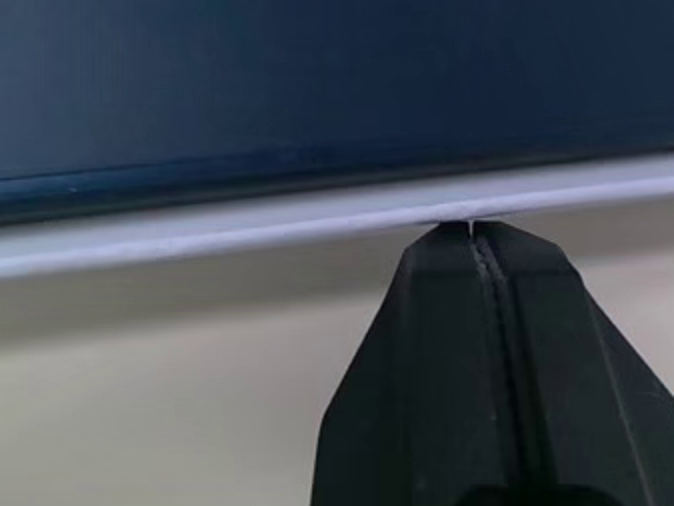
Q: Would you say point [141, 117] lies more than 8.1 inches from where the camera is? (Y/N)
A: N
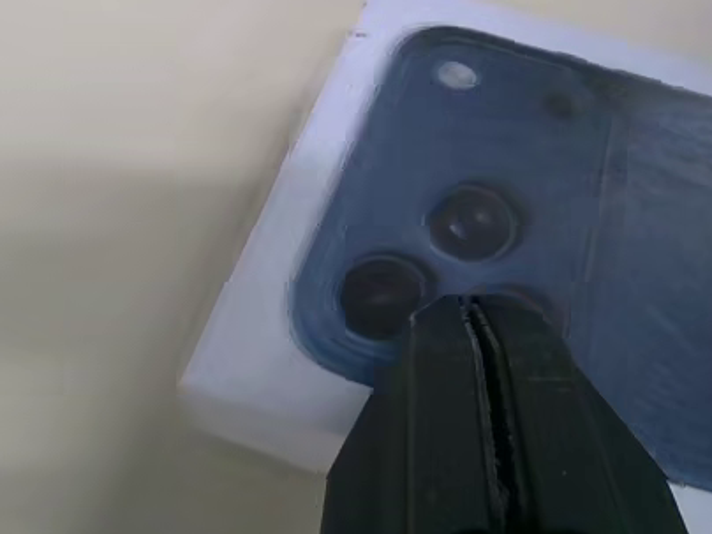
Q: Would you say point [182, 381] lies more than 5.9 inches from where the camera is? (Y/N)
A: N
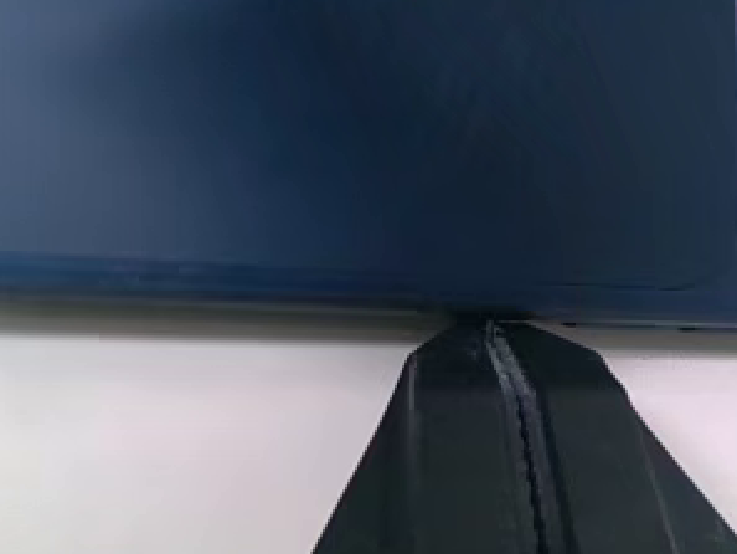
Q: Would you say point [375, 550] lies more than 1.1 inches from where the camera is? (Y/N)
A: Y
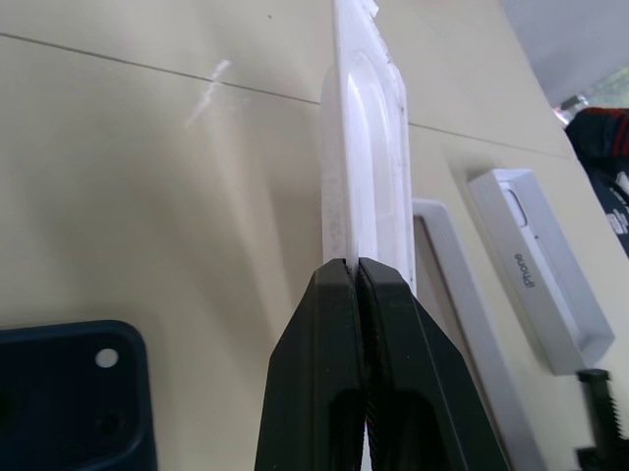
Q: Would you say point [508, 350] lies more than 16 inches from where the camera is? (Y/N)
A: N
